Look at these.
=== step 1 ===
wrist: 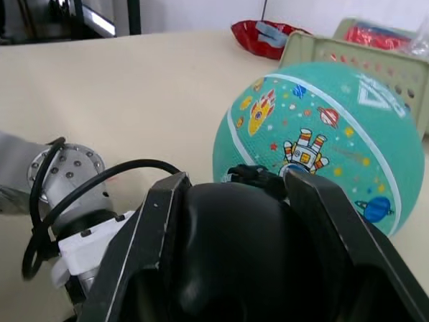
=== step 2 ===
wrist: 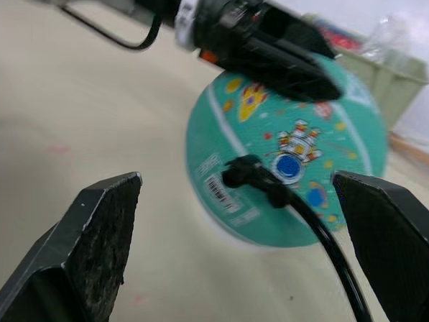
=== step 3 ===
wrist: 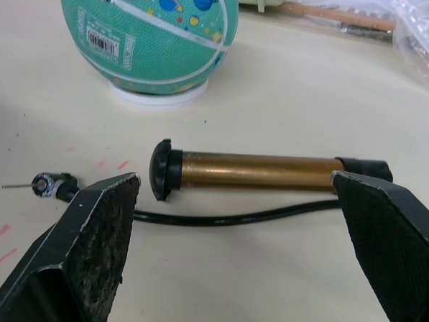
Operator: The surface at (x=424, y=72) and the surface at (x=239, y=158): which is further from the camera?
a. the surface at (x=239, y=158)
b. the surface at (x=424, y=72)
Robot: b.
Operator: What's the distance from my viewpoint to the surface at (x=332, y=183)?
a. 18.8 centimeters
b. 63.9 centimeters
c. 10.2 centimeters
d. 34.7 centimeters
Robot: c.
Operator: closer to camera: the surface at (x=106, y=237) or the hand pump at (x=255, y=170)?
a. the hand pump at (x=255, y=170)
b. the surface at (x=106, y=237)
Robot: b.
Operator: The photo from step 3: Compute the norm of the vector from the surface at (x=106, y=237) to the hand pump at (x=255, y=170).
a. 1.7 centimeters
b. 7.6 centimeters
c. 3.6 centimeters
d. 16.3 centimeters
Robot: d.
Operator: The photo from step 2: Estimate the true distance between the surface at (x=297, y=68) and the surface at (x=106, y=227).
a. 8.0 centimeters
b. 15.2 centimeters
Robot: b.
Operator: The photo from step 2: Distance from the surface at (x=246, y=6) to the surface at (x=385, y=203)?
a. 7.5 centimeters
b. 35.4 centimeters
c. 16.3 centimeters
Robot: c.
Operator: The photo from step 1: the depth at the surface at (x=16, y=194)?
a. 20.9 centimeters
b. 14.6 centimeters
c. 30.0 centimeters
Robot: a.
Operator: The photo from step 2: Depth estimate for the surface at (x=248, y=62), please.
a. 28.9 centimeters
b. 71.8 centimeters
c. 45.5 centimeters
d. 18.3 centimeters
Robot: d.
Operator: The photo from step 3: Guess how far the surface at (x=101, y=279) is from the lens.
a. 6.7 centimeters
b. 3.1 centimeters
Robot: a.
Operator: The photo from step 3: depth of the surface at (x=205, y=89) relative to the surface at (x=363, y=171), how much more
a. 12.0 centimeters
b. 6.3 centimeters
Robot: a.
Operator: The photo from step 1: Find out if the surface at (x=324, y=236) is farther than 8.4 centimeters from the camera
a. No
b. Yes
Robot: a.
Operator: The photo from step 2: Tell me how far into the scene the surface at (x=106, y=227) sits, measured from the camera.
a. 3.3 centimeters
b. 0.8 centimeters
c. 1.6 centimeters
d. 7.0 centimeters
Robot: d.
